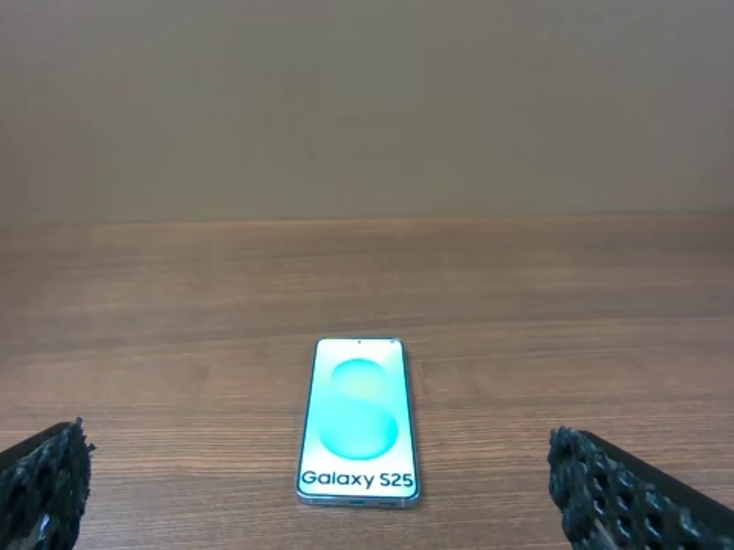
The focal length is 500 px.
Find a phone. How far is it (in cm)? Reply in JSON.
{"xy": [357, 457], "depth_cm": 29.6}
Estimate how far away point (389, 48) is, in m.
0.530
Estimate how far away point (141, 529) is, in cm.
26.4
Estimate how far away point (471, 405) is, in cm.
34.2
